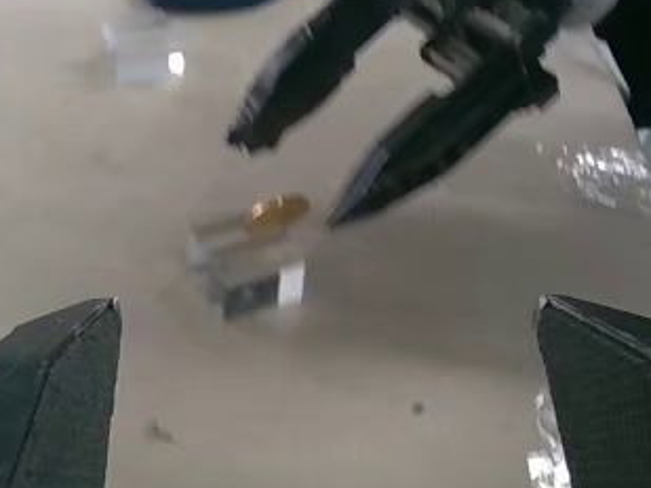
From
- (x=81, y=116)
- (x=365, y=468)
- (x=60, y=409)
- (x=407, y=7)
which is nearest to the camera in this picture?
(x=60, y=409)

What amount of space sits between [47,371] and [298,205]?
20.1 centimetres

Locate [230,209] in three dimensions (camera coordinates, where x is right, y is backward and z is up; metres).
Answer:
(-0.033, -0.286, 0.012)

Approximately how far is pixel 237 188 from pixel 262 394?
0.093 m

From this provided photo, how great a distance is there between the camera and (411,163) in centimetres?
24.7

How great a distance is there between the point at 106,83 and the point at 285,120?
10.4cm

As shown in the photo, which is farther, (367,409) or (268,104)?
(268,104)

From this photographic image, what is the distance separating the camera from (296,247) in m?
0.272

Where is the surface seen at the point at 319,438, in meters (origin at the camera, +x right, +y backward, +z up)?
(-0.002, -0.217, -0.051)

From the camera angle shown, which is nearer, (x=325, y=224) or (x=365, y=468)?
(x=365, y=468)

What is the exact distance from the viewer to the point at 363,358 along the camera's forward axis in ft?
0.788

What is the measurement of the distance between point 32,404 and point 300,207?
0.678ft

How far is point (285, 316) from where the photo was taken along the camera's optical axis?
0.815 ft

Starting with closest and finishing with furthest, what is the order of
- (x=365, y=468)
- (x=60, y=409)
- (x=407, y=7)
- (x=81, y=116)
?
(x=60, y=409), (x=365, y=468), (x=407, y=7), (x=81, y=116)

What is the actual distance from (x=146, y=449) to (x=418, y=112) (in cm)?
12.4

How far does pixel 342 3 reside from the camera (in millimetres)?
273

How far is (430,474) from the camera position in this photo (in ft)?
0.698

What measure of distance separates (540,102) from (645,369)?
0.614 ft

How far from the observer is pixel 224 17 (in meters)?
0.401

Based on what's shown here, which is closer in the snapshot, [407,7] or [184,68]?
[407,7]

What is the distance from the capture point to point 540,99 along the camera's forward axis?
25.4 centimetres

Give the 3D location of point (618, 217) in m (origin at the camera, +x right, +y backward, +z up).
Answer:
(0.104, -0.307, 0.009)

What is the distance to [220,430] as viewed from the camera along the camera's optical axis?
21.5 cm
